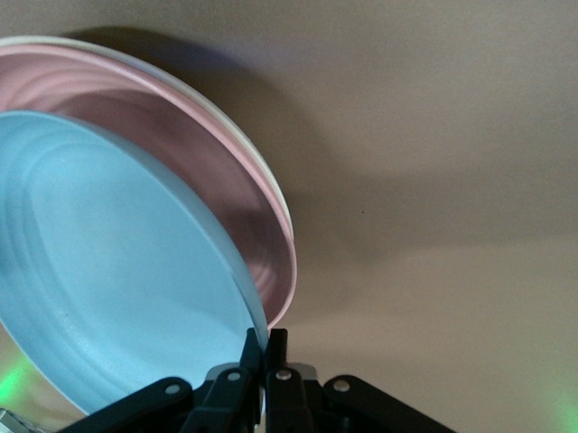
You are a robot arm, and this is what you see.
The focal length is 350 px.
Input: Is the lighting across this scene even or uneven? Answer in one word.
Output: Uneven
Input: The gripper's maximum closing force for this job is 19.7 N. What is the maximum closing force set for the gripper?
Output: The maximum closing force is 19.7 N.
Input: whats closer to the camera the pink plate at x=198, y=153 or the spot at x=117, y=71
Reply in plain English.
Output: Looking at the pink plate at x=198, y=153 and the spot at x=117, y=71, what sits nearer the lens is the spot at x=117, y=71.
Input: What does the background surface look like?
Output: Plain, beige-grey, with shadows
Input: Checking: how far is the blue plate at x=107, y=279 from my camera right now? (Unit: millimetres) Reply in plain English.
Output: In camera coordinates, the blue plate at x=107, y=279 has a depth of 202 millimeters.
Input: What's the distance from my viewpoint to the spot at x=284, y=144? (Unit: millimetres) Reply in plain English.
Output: The depth of the spot at x=284, y=144 is 176 millimeters.
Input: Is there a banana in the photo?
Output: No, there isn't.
